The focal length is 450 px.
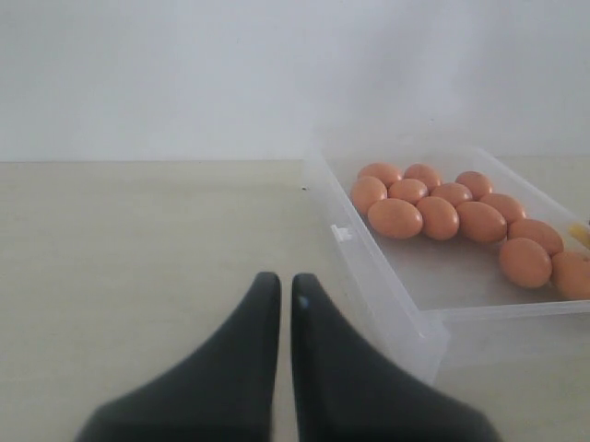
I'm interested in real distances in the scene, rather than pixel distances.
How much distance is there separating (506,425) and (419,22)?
0.493 m

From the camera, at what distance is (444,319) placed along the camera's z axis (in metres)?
0.290

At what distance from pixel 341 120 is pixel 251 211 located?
8.60 inches

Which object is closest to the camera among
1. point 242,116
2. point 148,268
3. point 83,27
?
point 148,268

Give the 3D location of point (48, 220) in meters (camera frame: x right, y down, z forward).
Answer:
(-0.271, 0.022, 0.506)

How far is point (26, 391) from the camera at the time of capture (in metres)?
0.321

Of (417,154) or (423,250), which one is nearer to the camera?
(423,250)

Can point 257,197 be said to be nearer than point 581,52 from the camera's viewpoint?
Yes

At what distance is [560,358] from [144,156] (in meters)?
0.546

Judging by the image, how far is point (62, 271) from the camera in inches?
17.01

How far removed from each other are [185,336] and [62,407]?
95 mm

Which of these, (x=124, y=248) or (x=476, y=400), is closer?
(x=476, y=400)

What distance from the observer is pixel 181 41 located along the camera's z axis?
1.898 feet

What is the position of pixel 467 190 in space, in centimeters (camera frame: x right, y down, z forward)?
(19.1, -1.1, 50.0)

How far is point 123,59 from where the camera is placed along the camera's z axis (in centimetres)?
58.2

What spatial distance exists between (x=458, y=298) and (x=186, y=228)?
287 mm

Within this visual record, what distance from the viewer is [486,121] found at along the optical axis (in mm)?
706

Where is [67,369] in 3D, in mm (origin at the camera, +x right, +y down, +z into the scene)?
(-166, 124, 337)

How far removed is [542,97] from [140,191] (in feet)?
1.985

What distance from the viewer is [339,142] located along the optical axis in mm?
622

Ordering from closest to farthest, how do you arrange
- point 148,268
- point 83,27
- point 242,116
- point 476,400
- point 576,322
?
point 476,400
point 576,322
point 148,268
point 83,27
point 242,116

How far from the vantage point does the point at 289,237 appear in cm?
49.2

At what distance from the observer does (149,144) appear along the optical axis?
643 mm
